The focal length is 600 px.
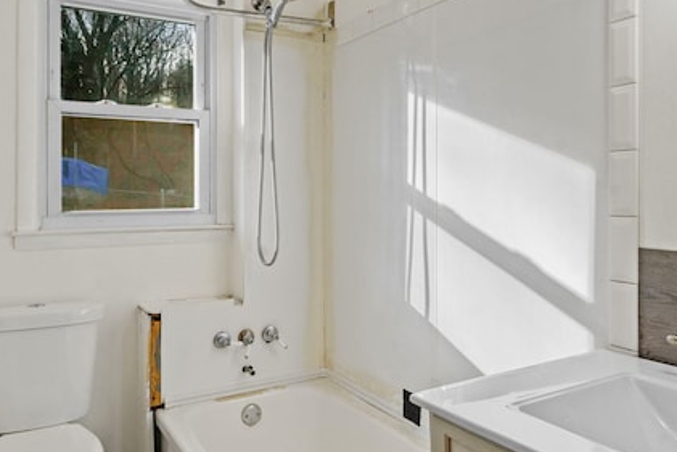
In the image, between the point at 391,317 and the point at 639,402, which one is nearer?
the point at 639,402

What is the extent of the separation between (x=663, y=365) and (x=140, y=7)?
243 cm

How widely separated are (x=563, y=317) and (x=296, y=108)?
165cm

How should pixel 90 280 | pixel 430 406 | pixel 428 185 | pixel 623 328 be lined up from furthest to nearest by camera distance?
pixel 90 280
pixel 428 185
pixel 623 328
pixel 430 406

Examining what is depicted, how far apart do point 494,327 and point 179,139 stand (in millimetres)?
1679

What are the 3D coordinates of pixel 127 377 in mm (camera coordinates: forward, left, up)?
(2603, 897, -646)

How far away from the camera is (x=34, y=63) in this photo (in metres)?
2.42

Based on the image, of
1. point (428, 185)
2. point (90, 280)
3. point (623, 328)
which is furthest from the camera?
point (90, 280)

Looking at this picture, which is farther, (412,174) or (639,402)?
(412,174)

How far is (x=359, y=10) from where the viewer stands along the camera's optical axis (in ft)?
8.38

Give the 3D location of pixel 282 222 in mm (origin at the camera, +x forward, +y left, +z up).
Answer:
(2783, 257, 15)

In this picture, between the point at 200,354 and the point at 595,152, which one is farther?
the point at 200,354

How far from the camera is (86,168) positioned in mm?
2584

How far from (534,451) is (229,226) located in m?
2.06

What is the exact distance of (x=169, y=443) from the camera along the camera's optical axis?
2.26 metres

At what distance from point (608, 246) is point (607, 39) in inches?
20.4

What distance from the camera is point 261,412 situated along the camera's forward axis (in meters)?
2.57

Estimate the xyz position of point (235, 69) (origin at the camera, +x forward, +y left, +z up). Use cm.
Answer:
(272, 46, 70)

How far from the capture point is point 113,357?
259 centimetres

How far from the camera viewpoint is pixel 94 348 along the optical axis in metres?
2.38

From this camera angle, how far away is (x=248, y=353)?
2676mm

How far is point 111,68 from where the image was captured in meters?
2.64

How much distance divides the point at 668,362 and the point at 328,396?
61.9 inches
